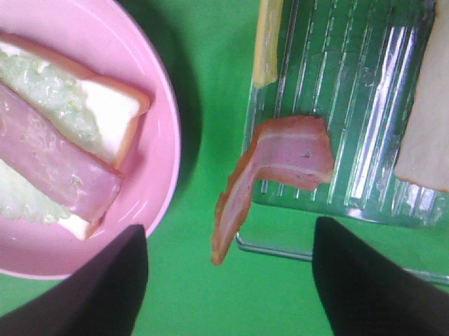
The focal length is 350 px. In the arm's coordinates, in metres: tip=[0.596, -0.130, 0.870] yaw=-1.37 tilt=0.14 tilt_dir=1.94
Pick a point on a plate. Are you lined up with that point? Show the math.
Plate: pixel (94, 33)
Where the gripper would land: (235, 190)
Gap right in the picture ≈ -0.097 m
Gap up in the picture ≈ 0.060 m
Picture right, in the arm's axes = (cos(yaw), sin(yaw)) = (cos(-1.37), sin(-1.37)) = (0.199, -0.980)
Picture up, in the arm's axes = (-sin(yaw), cos(yaw)) = (0.980, 0.199)
Move = gap right × picture right + gap up × picture up = -0.097 × (0.199, -0.980) + 0.060 × (0.980, 0.199) = (0.039, 0.107) m
Goal = tip + move = (0.596, -0.130) + (0.039, 0.107) = (0.635, -0.023) m
Distance to move = √(0.039² + 0.107²) = 0.114 m
Lined up (within 0.02 m)? 0.114 ≥ 0.02, so no
